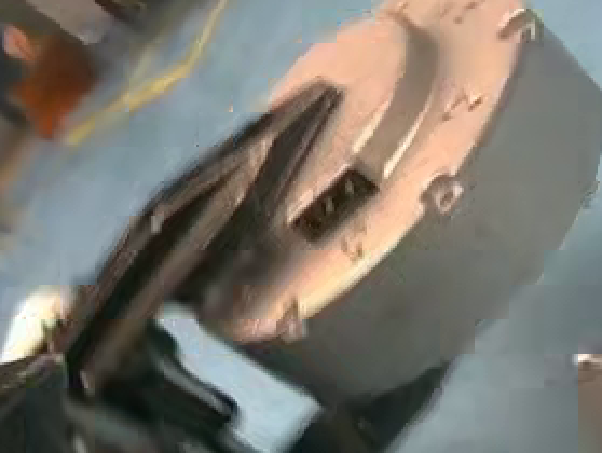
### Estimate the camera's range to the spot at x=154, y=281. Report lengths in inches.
The spot at x=154, y=281 sits about 6.3 inches away.

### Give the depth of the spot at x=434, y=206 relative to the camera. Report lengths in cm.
It's 12.9 centimetres away.

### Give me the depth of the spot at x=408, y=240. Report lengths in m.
It's about 0.129 metres away.

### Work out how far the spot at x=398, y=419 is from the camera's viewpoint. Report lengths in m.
Around 0.178 metres.

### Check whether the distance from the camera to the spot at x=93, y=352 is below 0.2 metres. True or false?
True.

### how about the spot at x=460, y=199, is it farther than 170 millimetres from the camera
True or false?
False.

